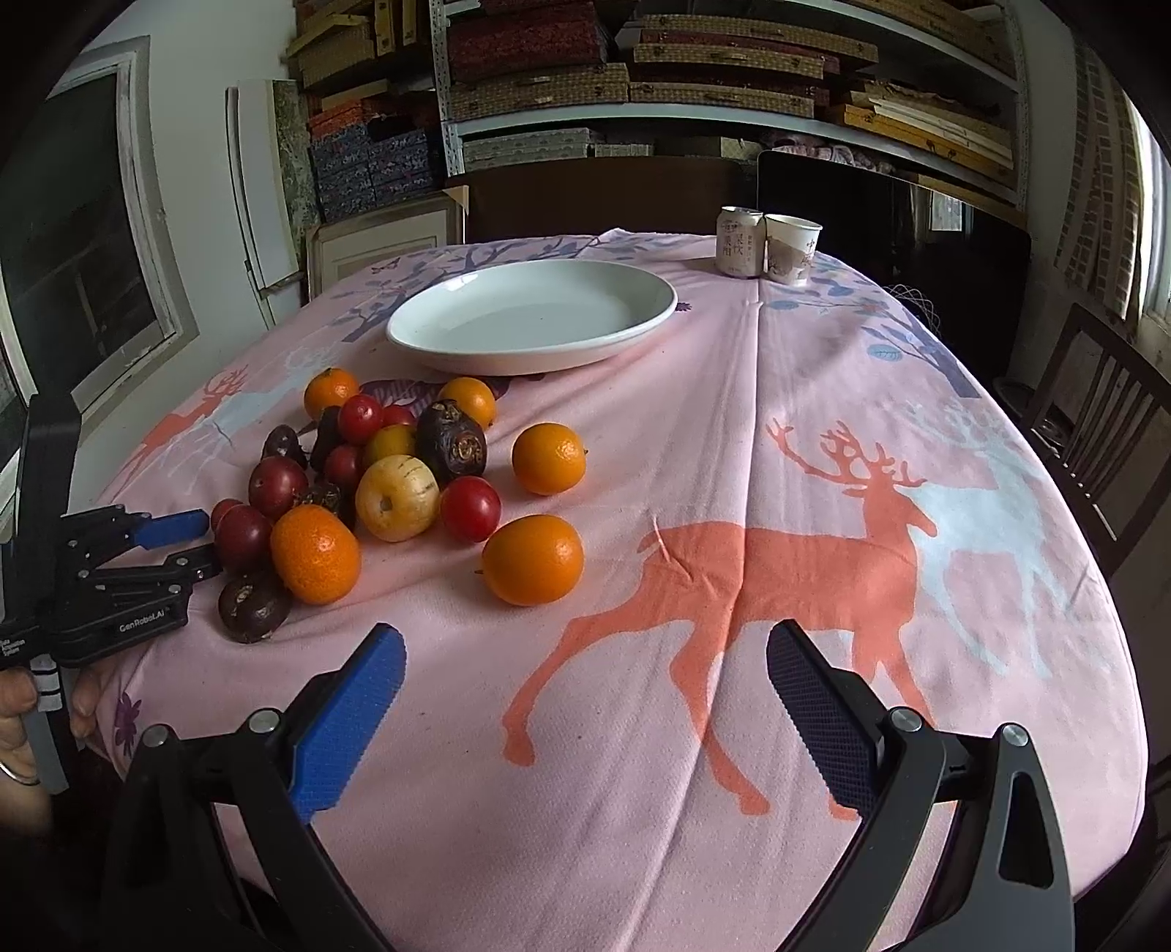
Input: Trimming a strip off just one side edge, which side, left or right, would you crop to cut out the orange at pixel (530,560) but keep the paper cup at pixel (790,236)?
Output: left
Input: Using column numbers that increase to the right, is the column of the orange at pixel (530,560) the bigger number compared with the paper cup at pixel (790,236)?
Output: no
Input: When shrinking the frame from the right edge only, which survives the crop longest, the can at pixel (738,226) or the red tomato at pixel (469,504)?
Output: the red tomato
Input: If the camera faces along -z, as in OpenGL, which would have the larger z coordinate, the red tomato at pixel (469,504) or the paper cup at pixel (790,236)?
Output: the red tomato
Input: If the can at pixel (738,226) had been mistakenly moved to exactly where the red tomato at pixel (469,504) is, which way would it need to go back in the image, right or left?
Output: right
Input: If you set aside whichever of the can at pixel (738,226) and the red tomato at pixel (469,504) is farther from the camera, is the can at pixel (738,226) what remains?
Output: no
